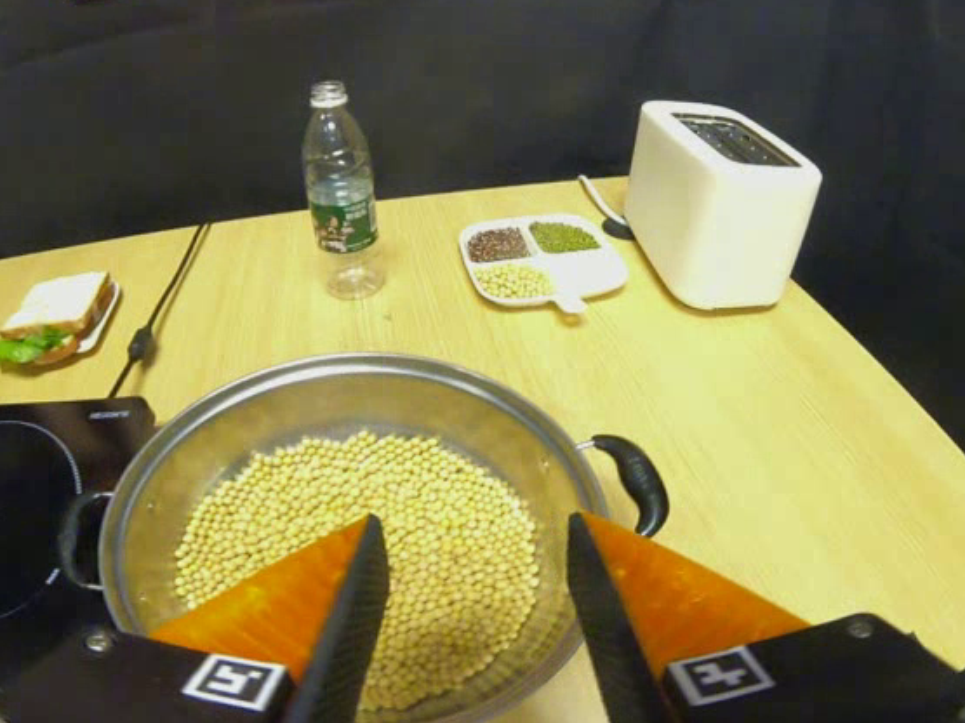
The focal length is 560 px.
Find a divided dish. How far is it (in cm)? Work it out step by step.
Location: (545, 256)
Edges: (465, 264), (625, 264)
Size in the image = 625 − 465 = 160 px
Actual size ≈ 16.2 cm
Depth = focal length × actual size / size in the image = 560 × 16.2 / 160 = 56.7 cm
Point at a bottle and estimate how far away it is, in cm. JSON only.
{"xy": [339, 185], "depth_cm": 46.4}
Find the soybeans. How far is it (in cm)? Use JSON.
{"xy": [425, 539], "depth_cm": 29.5}
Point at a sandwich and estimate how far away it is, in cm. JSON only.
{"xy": [54, 317], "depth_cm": 42.3}
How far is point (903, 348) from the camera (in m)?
0.681
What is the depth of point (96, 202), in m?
0.662
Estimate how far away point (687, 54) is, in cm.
71.1
